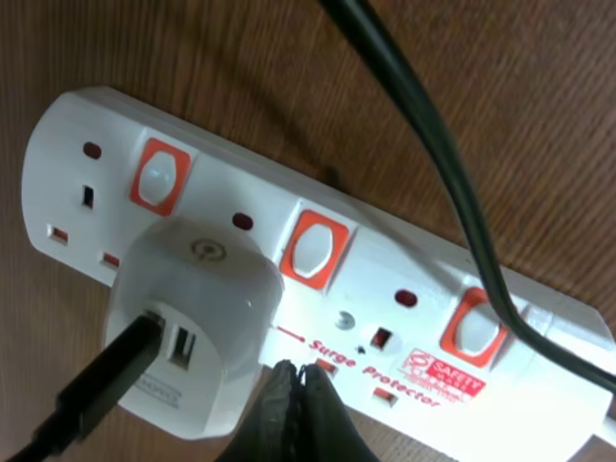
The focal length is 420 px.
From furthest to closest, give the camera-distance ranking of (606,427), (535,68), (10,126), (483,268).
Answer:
1. (10,126)
2. (606,427)
3. (535,68)
4. (483,268)

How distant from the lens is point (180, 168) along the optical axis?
0.129m

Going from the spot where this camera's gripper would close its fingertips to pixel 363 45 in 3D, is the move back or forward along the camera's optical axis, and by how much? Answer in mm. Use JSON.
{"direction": "back", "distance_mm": 40}

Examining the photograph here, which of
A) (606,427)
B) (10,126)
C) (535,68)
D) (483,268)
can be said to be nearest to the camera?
(483,268)

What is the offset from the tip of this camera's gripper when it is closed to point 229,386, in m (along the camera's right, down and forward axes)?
(-0.020, 0.008, 0.019)

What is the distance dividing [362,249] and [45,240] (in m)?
0.119

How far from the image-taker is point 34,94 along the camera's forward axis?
160 mm

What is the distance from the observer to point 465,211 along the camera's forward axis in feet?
0.240

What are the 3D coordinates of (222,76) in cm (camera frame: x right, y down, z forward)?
(-2.8, -5.1, 13.7)

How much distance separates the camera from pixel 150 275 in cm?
10.5

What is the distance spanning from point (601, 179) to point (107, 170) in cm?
15.0

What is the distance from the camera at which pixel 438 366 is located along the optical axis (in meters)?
0.130

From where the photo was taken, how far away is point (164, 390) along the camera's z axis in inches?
4.72

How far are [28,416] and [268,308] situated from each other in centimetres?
25.6

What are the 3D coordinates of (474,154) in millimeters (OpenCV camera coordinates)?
(50, -23, 127)

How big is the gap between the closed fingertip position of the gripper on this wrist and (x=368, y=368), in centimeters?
4.9

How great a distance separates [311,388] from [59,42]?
0.492 feet

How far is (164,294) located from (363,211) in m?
0.064

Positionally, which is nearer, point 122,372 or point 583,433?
point 122,372

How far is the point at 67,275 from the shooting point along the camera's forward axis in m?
0.200

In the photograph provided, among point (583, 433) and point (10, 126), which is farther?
point (10, 126)

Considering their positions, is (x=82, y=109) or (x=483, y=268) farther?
(x=82, y=109)

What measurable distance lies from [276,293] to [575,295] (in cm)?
9.8

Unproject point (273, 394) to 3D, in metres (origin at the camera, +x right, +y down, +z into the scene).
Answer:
(-0.006, 0.029, 0.075)

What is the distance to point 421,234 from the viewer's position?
5.25 inches

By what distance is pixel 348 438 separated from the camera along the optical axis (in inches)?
2.37

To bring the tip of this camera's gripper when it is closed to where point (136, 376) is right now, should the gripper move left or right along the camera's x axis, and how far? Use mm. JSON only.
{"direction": "left", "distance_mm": 41}
